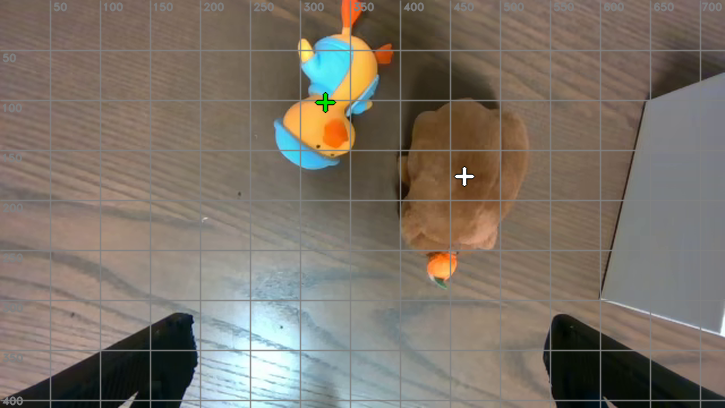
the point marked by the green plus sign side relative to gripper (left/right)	left
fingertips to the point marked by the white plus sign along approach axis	13.9 cm
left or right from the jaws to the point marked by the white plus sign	right
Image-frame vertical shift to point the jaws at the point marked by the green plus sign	up
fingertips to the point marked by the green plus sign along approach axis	19.0 cm
